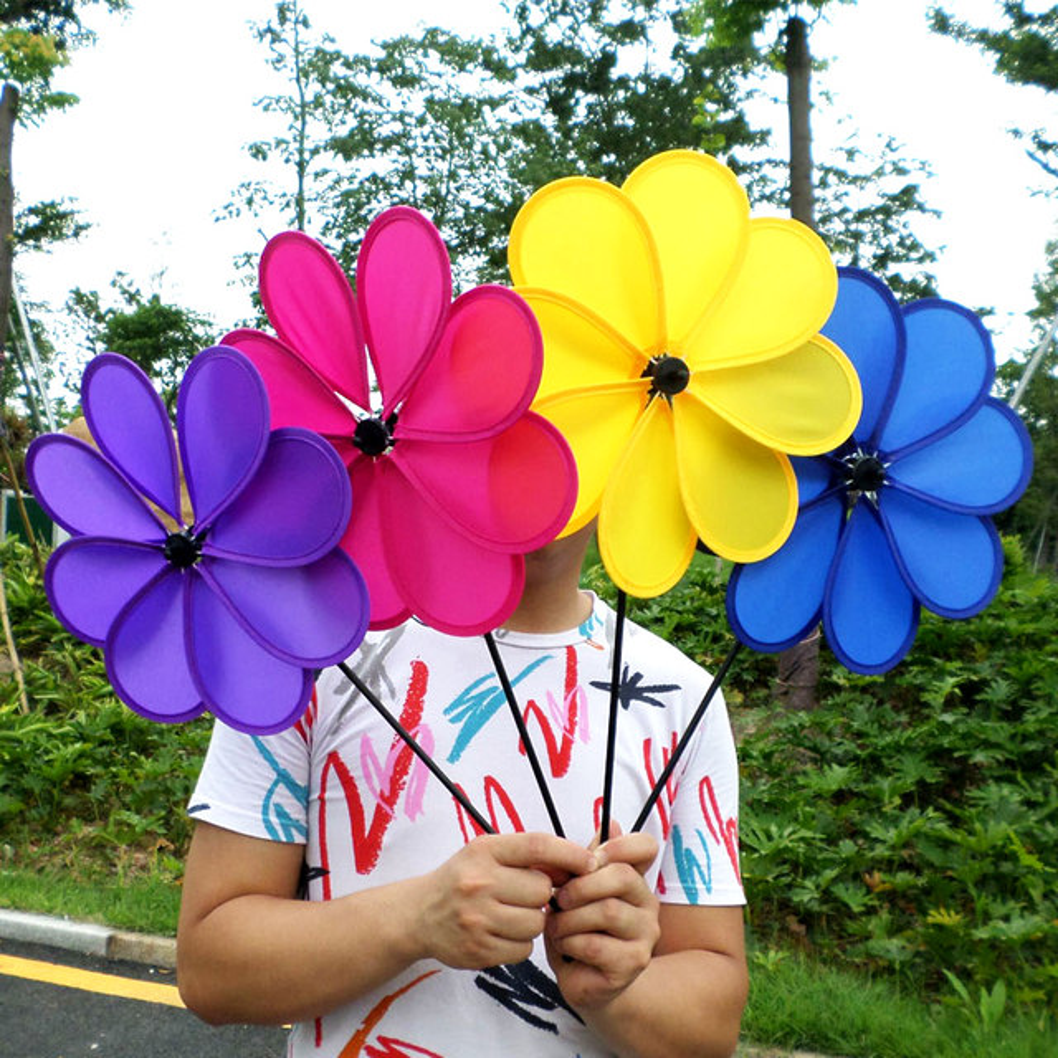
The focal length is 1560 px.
- The yellow pinwheel at pixel 681,359 — how wide is it in reality, in feet? Just the number.
= 1.0
- What's the range from the camera to the blue pinwheel at pixel 893,490, in feet? Just the number.
= 4.1
- i need the depth for the yellow pinwheel at pixel 681,359
Answer in feet. Just the number.
= 3.9
- For the log: distance between the blue pinwheel at pixel 893,490 and the yellow pinwheel at pixel 681,359, in feet? Just the number.
= 0.7
